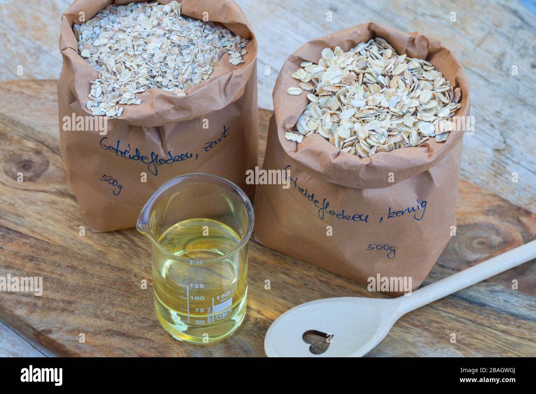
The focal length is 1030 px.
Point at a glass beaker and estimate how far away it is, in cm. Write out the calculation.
Position in the image: (198, 256)
Edge pixels: (196, 174), (202, 342)
Span in pixels = √((202 − 196)² + (342 − 174)²) = 168 px
Real span ≈ 10.5 cm
Distance = focal length × real span / span in pixels = 1030 × 10.5 / 168 = 64.4 cm
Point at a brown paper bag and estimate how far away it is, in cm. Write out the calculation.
Position in the image: (359, 181)
Edge pixels: (346, 276), (387, 27)
Span in pixels = √((387 − 346)² + (276 − 27)²) = 252 px
Real span ≈ 15.6 cm
Distance = focal length × real span / span in pixels = 1030 × 15.6 / 252 = 63.8 cm
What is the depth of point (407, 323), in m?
0.664
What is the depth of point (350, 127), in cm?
61.4
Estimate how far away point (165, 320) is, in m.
0.650
